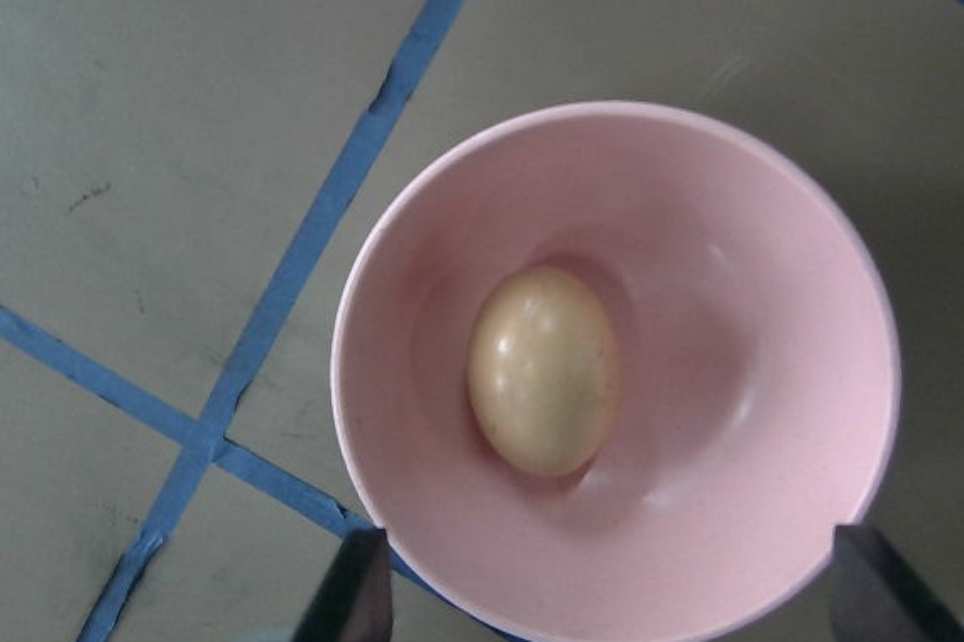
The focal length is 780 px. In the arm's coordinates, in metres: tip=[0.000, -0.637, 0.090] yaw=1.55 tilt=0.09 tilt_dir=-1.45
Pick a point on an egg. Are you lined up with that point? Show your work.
Egg: at (543, 372)
Going straight down, the gripper lands at: (608, 429)
Offset right in the picture ≈ -0.017 m
Offset up in the picture ≈ 0.025 m
Picture right, in the arm's axes = (cos(yaw), sin(yaw)) = (cos(1.55), sin(1.55)) = (0.021, 1.000)
Picture up, in the arm's axes = (-sin(yaw), cos(yaw)) = (-1.000, 0.021)
Move = offset right × picture right + offset up × picture up = -0.017 × (0.021, 1.000) + 0.025 × (-1.000, 0.021) = (-0.025, -0.016) m
New position = tip + move = (0.000, -0.637) + (-0.025, -0.016) = (-0.025, -0.653) m
Length of the move = √((-0.025)² + (-0.016)²) = 0.030 m
Lined up (within 0.02 m)? 0.030 ≥ 0.02, so no
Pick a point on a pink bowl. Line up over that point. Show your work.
Pink bowl: at (738, 284)
Going straight down, the gripper lands at: (608, 429)
Offset right in the picture ≈ 0.037 m
Offset up in the picture ≈ 0.046 m
Picture right, in the arm's axes = (cos(yaw), sin(yaw)) = (cos(1.55), sin(1.55)) = (0.021, 1.000)
Picture up, in the arm's axes = (-sin(yaw), cos(yaw)) = (-1.000, 0.021)
Move = offset right × picture right + offset up × picture up = 0.037 × (0.021, 1.000) + 0.046 × (-1.000, 0.021) = (-0.045, 0.038) m
New position = tip + move = (0.000, -0.637) + (-0.045, 0.038) = (-0.045, -0.599) m
Length of the move = √((-0.045)² + 0.038²) = 0.059 m
Lined up before the move (within 0.02 m)? 0.059 ≥ 0.02, so no
